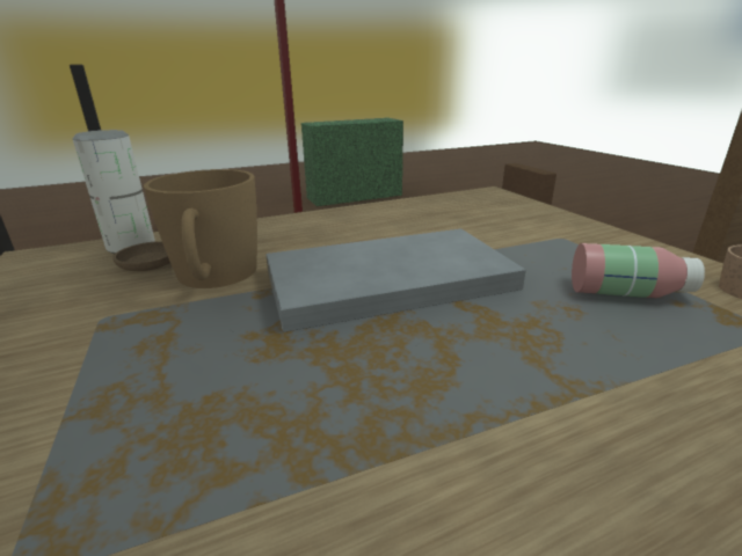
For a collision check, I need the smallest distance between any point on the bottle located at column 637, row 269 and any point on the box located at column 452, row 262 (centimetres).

5 cm

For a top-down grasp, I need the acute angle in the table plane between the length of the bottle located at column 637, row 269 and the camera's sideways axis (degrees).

11°

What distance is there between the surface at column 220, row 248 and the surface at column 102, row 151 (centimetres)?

18 cm

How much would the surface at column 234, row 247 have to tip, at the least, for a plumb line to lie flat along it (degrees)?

7°

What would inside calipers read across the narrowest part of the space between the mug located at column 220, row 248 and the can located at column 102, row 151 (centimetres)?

7 cm

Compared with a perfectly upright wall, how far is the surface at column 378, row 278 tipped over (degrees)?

90°

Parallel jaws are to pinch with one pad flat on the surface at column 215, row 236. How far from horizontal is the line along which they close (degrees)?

6°

